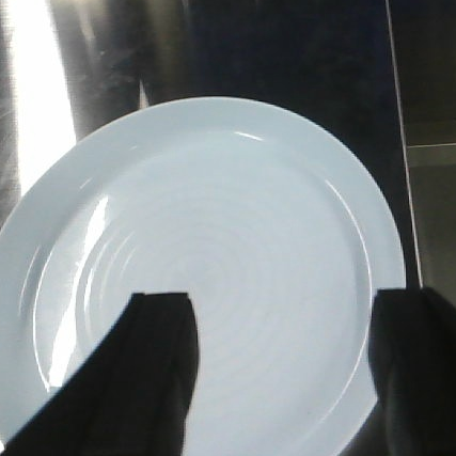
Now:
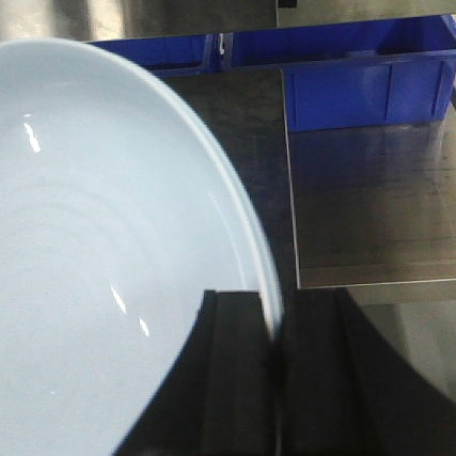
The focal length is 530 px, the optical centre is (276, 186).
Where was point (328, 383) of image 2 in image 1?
on the gripper
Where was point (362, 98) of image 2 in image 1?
out of view
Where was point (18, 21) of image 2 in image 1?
out of view
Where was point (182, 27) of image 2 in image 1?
out of view
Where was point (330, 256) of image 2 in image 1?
[403, 110]
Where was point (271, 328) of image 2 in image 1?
on the gripper
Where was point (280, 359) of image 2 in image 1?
on the gripper
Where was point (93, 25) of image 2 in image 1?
out of view
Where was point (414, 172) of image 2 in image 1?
out of view
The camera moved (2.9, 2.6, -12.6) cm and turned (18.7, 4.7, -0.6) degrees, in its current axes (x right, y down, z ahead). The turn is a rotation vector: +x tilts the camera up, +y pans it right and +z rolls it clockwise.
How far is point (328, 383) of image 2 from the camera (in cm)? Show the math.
Match in image 1: it moves with the camera, so can't triangulate
Depth by eye ≈ 8.7 cm
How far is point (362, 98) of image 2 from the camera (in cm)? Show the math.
Match in image 1: out of view, so can't triangulate
Depth by eye ≈ 112.9 cm
